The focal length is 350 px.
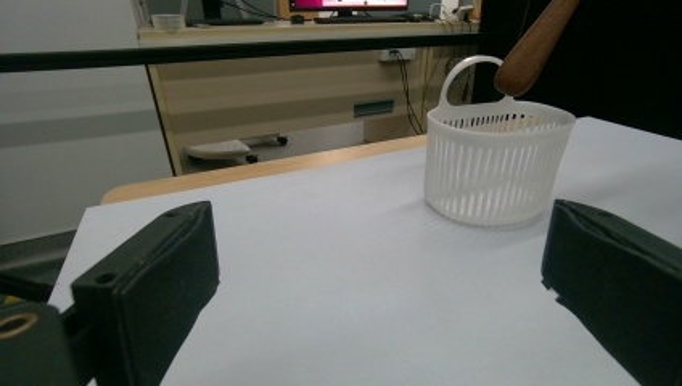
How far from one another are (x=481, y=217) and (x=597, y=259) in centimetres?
25.2

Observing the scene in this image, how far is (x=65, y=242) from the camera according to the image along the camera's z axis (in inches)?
50.76

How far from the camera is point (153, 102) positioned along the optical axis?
1211mm

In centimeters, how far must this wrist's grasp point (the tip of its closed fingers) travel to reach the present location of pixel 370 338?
13.4

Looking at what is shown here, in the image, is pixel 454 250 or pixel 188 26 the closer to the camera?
pixel 454 250

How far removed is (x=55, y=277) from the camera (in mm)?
1184

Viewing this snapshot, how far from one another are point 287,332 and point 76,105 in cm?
126.5

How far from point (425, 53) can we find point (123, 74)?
1215mm

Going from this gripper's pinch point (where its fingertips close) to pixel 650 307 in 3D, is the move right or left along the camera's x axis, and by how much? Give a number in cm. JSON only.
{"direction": "right", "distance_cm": 5.1}

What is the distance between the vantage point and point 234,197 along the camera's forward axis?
1.257ft

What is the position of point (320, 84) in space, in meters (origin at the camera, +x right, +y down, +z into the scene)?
(-0.087, -0.459, 1.476)

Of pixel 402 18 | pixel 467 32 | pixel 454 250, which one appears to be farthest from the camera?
pixel 402 18

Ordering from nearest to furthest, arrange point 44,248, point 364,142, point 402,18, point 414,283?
point 414,283 < point 44,248 < point 402,18 < point 364,142

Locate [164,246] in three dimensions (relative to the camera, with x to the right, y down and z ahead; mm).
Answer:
(-35, 11, 69)

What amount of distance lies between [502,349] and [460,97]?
1.704 m

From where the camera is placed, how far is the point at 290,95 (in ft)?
4.742

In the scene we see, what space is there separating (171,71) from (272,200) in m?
1.081

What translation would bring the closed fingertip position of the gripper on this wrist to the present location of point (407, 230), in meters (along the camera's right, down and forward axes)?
(0.052, 0.027, 0.210)

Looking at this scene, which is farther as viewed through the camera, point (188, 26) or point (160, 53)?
point (188, 26)

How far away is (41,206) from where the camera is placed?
3.946 feet

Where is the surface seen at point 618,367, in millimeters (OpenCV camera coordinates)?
(158, 100, 198)

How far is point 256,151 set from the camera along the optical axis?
2094 mm

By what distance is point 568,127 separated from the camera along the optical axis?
0.296 metres

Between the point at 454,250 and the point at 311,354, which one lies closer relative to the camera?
the point at 311,354

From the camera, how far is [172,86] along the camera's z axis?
1.242 meters

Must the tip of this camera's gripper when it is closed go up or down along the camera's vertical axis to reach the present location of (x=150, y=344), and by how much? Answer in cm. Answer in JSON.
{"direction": "down", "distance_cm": 2.0}

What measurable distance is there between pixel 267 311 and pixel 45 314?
7.73 inches
